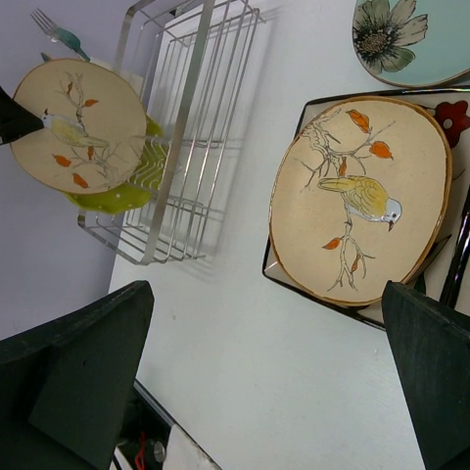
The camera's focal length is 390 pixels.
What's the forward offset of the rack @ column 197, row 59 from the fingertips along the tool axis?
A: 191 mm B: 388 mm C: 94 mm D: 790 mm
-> B
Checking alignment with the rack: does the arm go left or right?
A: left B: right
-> A
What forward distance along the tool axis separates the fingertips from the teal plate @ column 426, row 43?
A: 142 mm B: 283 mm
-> B
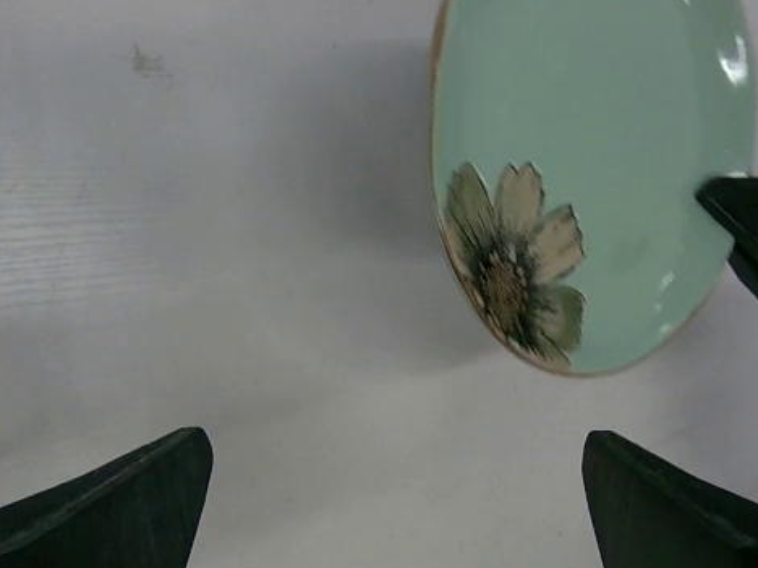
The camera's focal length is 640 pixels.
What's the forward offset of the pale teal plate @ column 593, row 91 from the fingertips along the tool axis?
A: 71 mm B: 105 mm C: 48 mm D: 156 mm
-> D
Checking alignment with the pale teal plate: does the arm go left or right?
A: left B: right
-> B
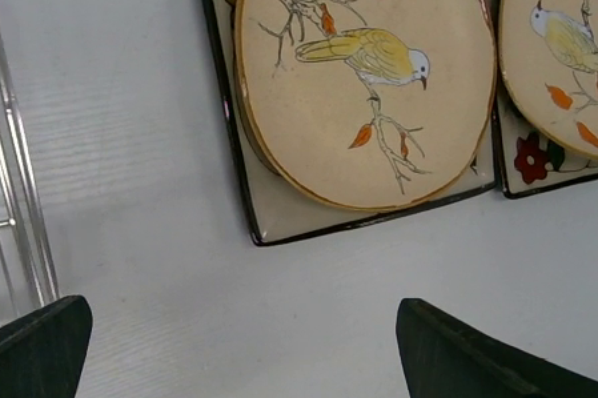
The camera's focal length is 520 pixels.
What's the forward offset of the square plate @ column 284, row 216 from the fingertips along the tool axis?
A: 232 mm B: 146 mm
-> B
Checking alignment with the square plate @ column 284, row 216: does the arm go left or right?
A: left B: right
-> B
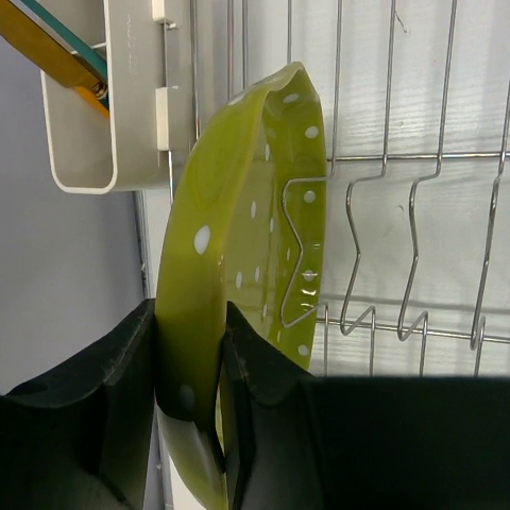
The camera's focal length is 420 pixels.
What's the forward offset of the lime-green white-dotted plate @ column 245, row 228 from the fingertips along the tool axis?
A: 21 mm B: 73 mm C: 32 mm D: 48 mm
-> D
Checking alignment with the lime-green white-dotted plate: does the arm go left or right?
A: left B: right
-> B
